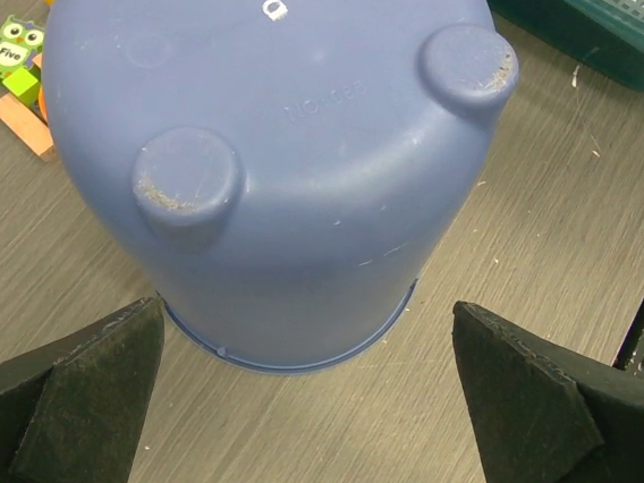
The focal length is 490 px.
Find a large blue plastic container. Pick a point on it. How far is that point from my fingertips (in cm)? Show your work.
Where the fingertips would meet: at (306, 310), depth ≈ 14.9 cm
Large blue plastic container: at (277, 106), depth ≈ 17.2 cm
Ahead = object depth − fingertip depth = 17.2 − 14.9 = 2.3 cm
Right of the fingertips ≈ -1.1 cm
Down from the fingertips ≈ -6.9 cm
Total distance = √(ahead² + right² + down²) = √(2.3² + (-1.1)² + (-6.9)²) = 7.4 cm
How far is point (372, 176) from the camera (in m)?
0.170
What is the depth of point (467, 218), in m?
0.454
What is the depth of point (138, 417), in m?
0.131
